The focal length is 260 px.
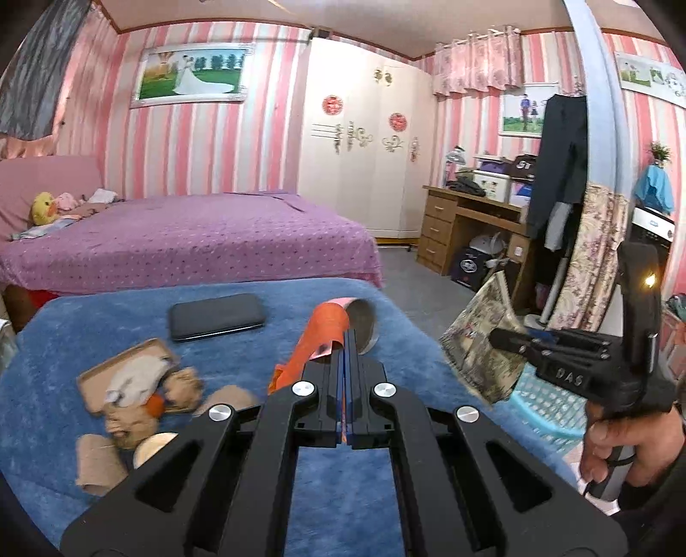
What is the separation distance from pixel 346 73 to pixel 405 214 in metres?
1.64

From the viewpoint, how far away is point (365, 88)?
2.15 m

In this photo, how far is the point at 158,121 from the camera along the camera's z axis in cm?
190.6

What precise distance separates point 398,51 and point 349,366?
12.861 feet

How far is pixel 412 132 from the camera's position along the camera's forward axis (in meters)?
2.52

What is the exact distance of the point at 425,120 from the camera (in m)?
2.55

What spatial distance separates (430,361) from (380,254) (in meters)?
2.25

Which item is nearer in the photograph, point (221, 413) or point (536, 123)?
point (221, 413)

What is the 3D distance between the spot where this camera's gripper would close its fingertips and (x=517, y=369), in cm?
16.4

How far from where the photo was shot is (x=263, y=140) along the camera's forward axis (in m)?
2.50

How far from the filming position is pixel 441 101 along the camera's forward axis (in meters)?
2.49

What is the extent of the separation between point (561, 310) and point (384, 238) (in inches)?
80.87

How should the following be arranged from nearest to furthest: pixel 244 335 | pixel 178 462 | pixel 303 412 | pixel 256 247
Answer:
pixel 178 462 → pixel 303 412 → pixel 244 335 → pixel 256 247

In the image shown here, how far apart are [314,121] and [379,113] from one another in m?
0.70

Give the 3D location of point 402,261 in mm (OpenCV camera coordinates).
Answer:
(558, -110, 2426)

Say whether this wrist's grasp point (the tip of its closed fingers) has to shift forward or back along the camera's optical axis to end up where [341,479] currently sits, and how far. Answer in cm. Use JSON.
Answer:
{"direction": "forward", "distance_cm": 4.8}

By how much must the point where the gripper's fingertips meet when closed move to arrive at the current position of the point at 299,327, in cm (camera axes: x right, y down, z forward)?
(-6.5, 4.8, 26.3)

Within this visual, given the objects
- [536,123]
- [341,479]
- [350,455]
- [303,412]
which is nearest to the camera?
[303,412]

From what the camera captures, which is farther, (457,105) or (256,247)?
(457,105)

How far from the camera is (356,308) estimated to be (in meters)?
0.35

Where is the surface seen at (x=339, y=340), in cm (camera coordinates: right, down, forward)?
(-0.1, 3.0, 11.7)

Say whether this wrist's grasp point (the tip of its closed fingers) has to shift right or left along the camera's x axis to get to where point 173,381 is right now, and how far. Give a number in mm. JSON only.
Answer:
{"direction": "left", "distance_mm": 171}

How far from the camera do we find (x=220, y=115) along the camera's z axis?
86.48 inches

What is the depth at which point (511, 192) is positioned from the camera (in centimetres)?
176.1

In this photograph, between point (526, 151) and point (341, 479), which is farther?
point (526, 151)

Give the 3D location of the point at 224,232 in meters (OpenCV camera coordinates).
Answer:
(-0.461, -0.156, 0.954)

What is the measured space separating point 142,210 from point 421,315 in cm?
192.8
